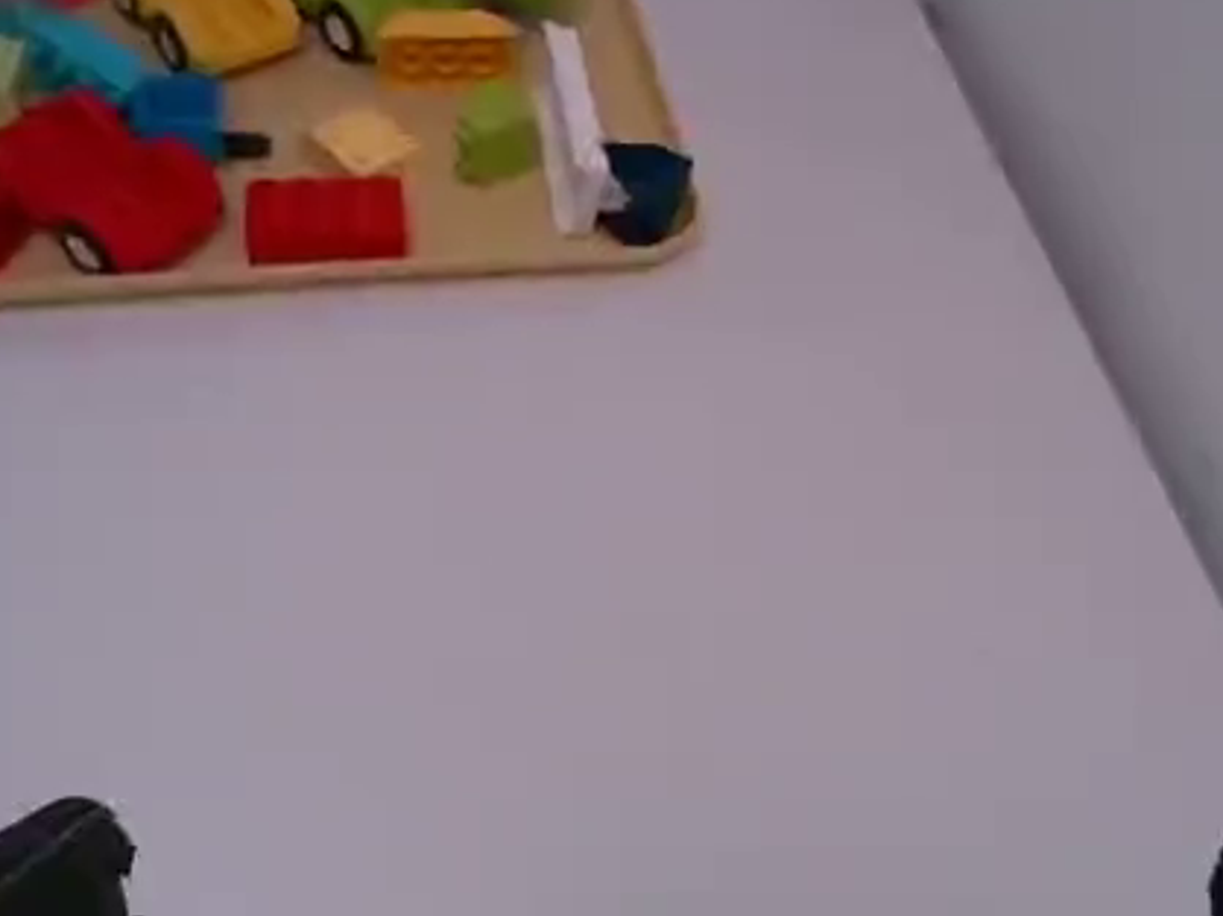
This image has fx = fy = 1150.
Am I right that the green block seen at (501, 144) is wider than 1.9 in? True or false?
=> false
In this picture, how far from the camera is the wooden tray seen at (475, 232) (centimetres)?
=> approx. 50.1 cm
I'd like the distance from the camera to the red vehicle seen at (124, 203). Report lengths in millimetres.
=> approx. 446 mm
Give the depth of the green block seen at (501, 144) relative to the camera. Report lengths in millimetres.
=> approx. 507 mm
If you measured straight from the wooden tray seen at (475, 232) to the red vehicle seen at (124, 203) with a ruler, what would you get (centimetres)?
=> approx. 14.0 cm
